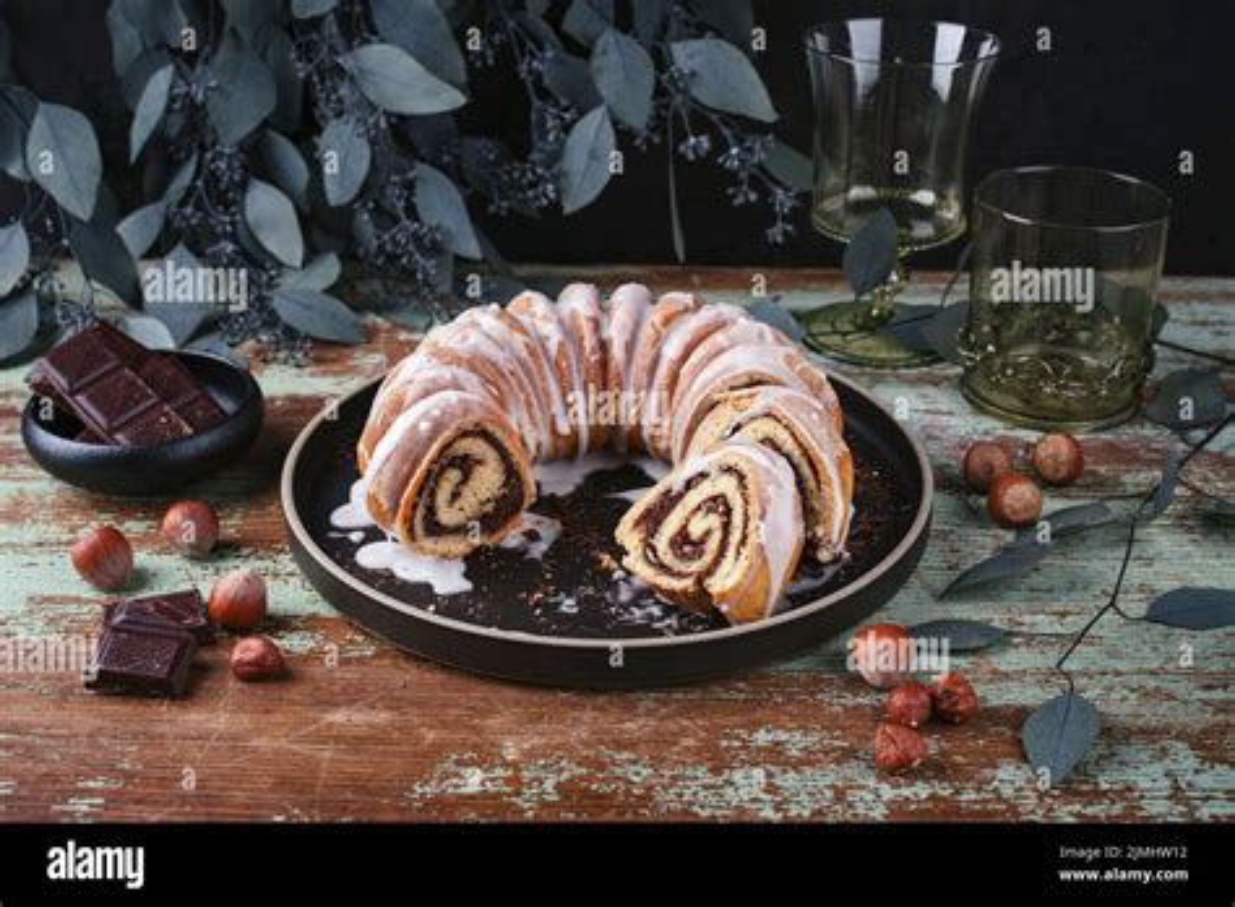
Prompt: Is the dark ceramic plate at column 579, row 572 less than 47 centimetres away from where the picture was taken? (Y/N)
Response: N.

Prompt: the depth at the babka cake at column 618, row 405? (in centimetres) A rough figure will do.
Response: 126 centimetres.

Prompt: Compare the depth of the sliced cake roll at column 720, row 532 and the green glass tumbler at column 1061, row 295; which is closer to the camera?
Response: The sliced cake roll.

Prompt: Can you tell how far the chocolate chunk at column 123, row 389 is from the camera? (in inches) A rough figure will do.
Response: 49 inches.

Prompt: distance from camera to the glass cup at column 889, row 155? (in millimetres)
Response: 1383 millimetres.

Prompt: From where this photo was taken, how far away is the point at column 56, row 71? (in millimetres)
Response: 1500 millimetres.

